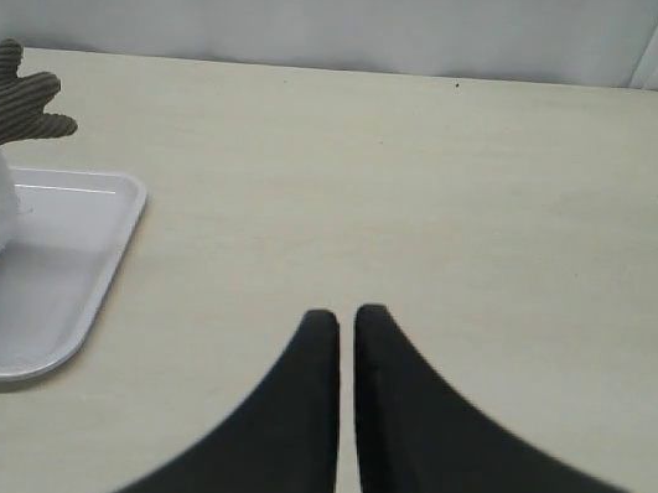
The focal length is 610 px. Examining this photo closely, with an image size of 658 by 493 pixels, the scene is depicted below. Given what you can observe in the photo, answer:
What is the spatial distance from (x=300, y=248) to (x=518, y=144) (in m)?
0.269

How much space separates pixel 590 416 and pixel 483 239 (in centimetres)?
15.3

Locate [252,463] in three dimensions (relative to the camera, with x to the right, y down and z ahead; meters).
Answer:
(-0.008, 0.023, 0.066)

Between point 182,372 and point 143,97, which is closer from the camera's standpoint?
point 182,372

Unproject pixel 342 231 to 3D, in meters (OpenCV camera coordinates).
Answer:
(0.010, -0.011, 0.447)

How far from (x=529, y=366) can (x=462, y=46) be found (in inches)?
16.71

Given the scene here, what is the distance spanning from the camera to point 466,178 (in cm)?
52.0

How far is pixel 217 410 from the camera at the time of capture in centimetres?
32.0

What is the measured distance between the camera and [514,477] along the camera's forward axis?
61mm

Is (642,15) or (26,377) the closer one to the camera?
(26,377)

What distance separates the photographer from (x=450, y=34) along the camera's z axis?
2.164 ft

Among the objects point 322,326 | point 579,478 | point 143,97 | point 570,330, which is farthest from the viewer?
point 143,97

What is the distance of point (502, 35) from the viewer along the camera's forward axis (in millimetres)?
661

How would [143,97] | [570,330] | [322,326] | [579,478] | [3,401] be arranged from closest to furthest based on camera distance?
[579,478], [322,326], [3,401], [570,330], [143,97]

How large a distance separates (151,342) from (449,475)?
31.1cm

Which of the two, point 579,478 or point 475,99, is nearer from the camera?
point 579,478

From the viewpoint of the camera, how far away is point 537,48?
672mm

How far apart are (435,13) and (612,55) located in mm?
208

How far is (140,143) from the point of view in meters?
0.520

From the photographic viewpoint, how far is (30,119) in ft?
1.082

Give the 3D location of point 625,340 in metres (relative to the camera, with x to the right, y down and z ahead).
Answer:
(0.182, 0.057, 0.386)

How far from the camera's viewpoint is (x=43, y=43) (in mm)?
671

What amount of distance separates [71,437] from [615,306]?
0.334 meters
